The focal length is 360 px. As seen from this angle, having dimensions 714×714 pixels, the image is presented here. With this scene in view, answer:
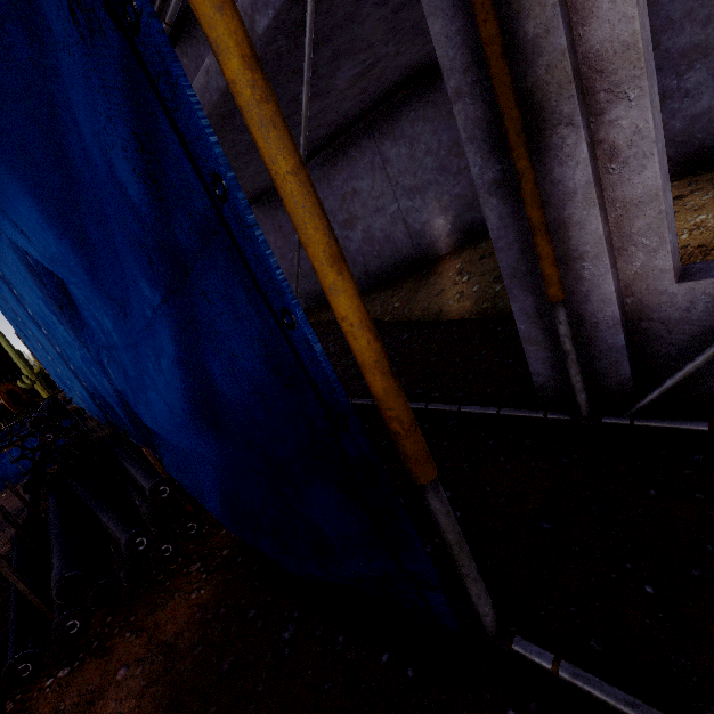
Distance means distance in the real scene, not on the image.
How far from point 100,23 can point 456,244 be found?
6850 mm

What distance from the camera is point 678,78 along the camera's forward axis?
168 inches

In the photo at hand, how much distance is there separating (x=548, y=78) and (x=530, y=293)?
3.78 feet

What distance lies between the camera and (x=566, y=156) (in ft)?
6.31

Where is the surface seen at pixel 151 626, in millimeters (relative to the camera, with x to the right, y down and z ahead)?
(-1421, 1862, 2511)

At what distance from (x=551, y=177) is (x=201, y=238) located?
1.89m

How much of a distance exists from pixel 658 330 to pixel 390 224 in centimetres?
634

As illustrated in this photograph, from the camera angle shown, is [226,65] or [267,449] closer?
[226,65]

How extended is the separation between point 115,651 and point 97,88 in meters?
3.20

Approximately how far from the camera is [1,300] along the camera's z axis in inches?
410

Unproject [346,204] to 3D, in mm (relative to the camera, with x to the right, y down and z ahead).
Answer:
(-249, -3462, 8317)

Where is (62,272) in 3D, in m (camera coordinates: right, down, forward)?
(-1.74, -0.50, 2.15)

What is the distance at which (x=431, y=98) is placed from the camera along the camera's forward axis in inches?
238

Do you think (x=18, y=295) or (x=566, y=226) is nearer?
(x=566, y=226)

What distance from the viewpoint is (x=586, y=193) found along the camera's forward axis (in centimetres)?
194

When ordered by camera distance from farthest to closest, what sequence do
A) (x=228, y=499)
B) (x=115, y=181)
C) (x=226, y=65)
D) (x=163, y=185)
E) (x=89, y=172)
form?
(x=228, y=499), (x=89, y=172), (x=115, y=181), (x=163, y=185), (x=226, y=65)

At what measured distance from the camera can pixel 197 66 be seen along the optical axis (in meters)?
9.08

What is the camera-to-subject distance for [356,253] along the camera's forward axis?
8.88 meters

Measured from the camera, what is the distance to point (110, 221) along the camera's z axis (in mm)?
1466

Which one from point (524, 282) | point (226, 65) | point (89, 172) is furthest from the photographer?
point (524, 282)

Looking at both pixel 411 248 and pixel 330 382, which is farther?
pixel 411 248

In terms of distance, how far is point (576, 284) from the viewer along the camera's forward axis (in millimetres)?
2205

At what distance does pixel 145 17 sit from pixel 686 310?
8.78 ft
